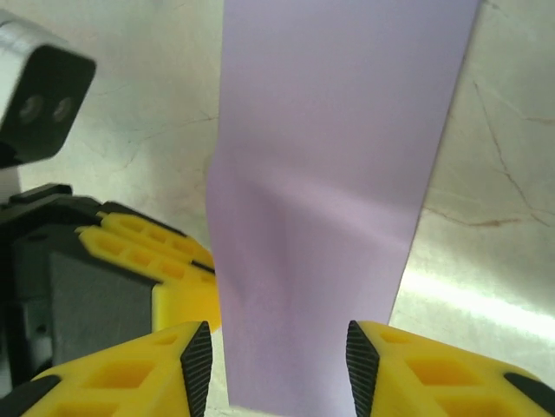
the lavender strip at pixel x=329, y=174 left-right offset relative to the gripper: 20 mm to the right
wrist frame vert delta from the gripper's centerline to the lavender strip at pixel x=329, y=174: 26 mm up
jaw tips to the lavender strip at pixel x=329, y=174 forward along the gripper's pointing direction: 58 mm
